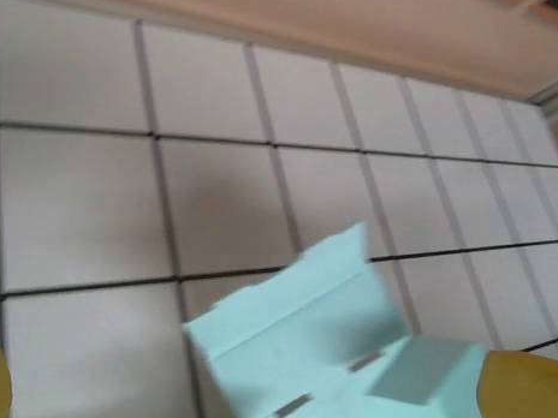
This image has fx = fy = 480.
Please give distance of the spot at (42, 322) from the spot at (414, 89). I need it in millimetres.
It's about 443 mm.
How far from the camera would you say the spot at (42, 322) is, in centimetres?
23.7 cm or so.
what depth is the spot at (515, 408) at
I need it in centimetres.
8.8 cm.
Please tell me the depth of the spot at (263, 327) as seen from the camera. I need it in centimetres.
Roughly 24.2 cm.
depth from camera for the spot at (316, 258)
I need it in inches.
About 9.0 in.
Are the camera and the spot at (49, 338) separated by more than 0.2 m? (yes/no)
yes
